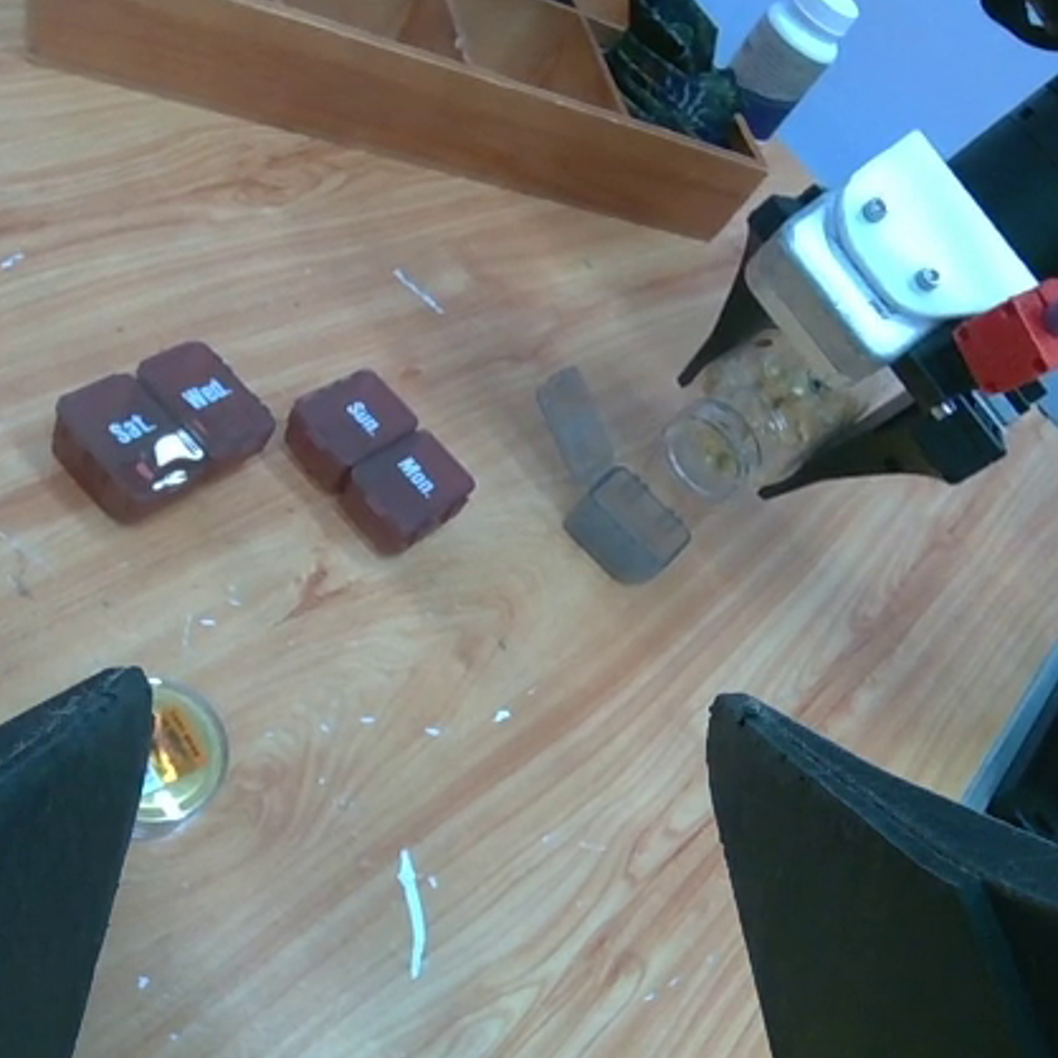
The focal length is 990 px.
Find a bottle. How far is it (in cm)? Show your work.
Position in the image: (788, 49)
Edges: (756, 26), (816, 77)
Apparent size = √((816 − 756)² + (77 − 26)²) = 79 px
True size ≈ 4.6 cm
Depth = focal length × true size / apparent size = 990 × 4.6 / 79 = 57.6 cm
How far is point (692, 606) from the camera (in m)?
0.379
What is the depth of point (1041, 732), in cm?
42.7
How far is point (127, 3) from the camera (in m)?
0.362
